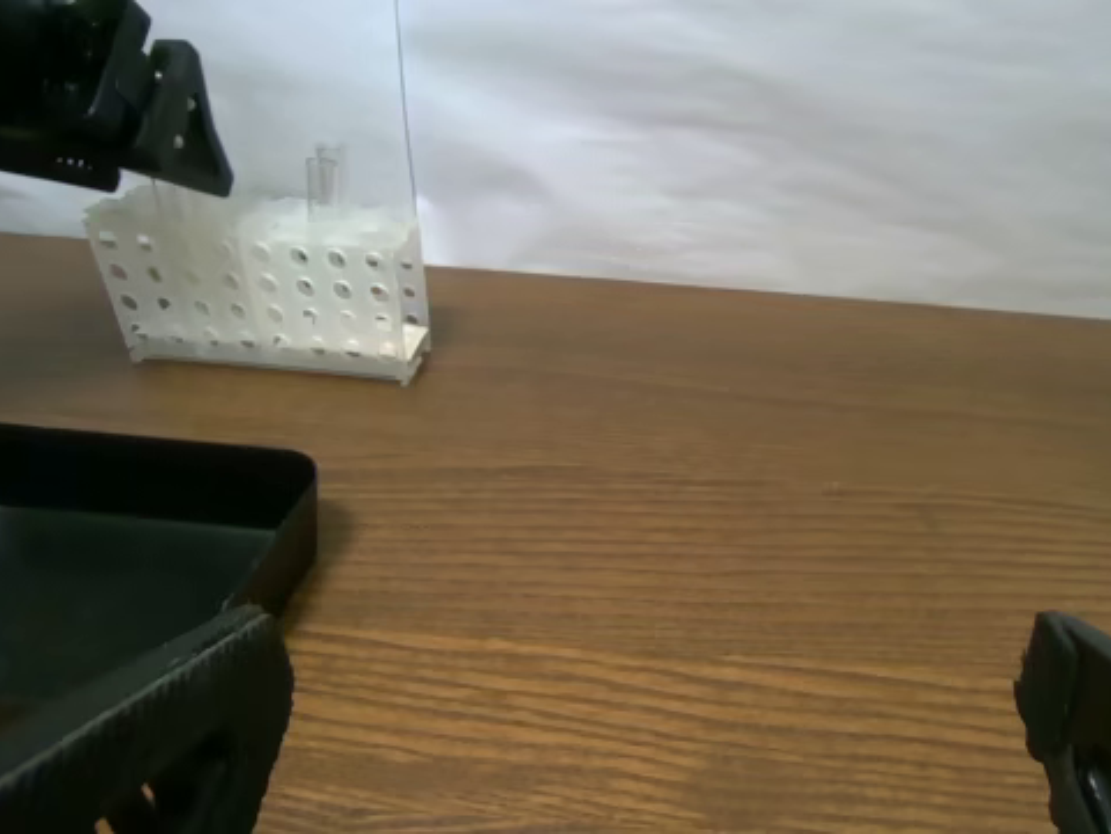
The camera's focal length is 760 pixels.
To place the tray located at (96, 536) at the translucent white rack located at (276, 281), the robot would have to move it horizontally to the right in the image.
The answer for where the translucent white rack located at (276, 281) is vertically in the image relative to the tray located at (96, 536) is up.
